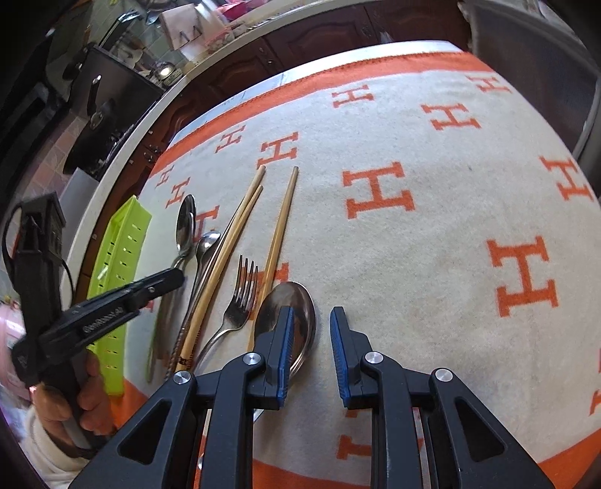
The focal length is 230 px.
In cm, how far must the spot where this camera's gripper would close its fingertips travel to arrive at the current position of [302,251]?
5.0

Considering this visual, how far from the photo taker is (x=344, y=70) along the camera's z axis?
0.825 feet

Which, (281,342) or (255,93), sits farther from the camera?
(255,93)

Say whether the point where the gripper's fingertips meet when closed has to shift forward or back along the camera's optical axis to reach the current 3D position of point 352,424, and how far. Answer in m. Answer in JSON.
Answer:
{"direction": "back", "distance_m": 0.029}

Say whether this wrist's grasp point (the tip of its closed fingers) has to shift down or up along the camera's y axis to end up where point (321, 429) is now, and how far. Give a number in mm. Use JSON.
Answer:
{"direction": "down", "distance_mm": 61}

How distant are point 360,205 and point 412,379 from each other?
0.12 metres

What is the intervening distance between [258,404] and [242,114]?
38.3 centimetres

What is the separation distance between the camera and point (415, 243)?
0.13 m

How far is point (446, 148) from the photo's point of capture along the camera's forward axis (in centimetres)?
14.1

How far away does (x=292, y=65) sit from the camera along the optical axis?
0.63 m

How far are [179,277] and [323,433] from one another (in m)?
0.18

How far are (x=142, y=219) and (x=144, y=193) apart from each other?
148 mm

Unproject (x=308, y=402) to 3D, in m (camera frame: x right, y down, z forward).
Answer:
(-0.001, 0.084, 0.115)

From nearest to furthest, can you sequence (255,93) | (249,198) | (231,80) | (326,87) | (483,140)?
(483,140) → (249,198) → (326,87) → (255,93) → (231,80)

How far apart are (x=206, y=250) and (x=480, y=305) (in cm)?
21.4

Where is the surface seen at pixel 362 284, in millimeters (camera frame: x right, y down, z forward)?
(30, 16, 131)

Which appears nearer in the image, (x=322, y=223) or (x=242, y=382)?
(x=242, y=382)

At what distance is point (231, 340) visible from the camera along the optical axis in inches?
6.02

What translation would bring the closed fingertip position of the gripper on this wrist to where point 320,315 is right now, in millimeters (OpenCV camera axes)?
(5, -3, 5)

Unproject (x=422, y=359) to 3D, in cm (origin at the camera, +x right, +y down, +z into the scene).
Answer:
(5.8, 5.3, 10.1)

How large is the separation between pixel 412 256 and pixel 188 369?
0.608ft

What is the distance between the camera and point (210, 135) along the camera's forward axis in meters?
0.33

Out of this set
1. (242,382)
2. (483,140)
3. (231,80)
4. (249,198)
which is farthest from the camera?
(231,80)

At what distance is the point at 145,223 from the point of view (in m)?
0.29

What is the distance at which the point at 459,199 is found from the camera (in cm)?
12.4

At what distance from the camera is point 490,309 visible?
94 mm

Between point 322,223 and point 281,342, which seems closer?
point 281,342
